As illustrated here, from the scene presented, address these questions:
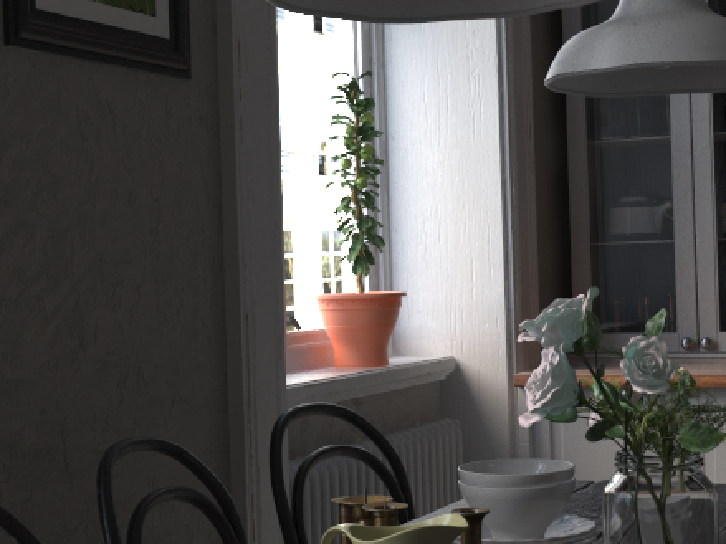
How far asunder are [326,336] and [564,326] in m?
2.46

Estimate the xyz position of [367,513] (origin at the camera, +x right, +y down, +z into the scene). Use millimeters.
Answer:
(6, 299, 1820)

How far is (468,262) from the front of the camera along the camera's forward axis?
4.32 meters

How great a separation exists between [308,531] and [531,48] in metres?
1.86

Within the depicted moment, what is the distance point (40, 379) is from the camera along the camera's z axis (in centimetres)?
237

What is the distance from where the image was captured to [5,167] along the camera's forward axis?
2303 millimetres

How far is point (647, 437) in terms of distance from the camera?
1698mm

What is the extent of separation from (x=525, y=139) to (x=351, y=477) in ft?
4.26

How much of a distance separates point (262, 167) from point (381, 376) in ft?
3.50

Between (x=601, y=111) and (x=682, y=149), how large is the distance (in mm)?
292

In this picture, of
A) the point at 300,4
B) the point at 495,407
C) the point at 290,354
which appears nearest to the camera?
the point at 300,4

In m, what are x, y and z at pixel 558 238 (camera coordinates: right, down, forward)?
(0.63, -0.11, 4.73)

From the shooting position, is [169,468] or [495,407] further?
[495,407]

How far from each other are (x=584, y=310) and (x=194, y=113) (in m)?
1.31

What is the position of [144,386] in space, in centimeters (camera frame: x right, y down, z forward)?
(-39, 20, 263)

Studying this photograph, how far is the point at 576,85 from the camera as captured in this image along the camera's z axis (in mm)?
2438

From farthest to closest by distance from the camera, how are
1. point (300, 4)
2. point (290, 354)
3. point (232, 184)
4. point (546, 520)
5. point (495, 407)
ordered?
point (495, 407) > point (290, 354) > point (232, 184) > point (546, 520) > point (300, 4)

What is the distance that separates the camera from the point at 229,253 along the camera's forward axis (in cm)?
287

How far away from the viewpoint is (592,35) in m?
2.21

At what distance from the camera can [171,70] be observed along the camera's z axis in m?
2.71

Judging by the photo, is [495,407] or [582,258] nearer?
[495,407]

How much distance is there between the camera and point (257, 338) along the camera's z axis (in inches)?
115
